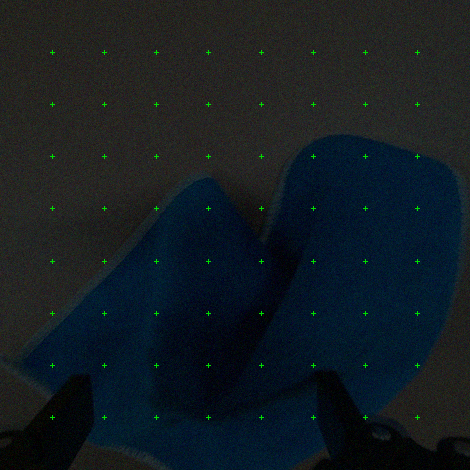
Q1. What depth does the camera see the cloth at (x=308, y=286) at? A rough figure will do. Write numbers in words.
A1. one hundred fifty-two millimetres

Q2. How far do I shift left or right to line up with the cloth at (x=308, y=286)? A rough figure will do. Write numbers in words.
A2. forty-one millimetres right

